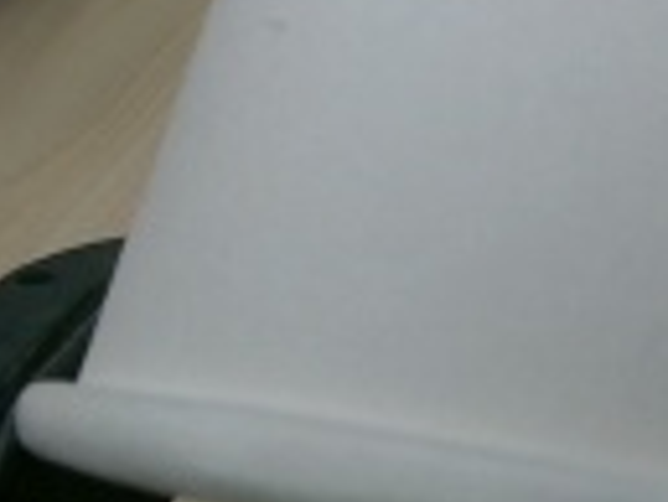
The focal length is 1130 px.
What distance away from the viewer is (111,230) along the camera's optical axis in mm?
233

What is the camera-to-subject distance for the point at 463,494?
5.3 cm

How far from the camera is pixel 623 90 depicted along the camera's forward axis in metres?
0.059

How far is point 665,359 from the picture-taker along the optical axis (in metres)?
0.055

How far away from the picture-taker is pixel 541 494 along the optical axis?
2.06 inches

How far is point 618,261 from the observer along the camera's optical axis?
57mm

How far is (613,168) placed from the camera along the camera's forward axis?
0.058 metres

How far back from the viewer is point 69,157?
0.251 m

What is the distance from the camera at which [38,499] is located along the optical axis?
77 millimetres

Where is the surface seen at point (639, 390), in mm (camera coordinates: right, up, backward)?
(15, -7, -54)
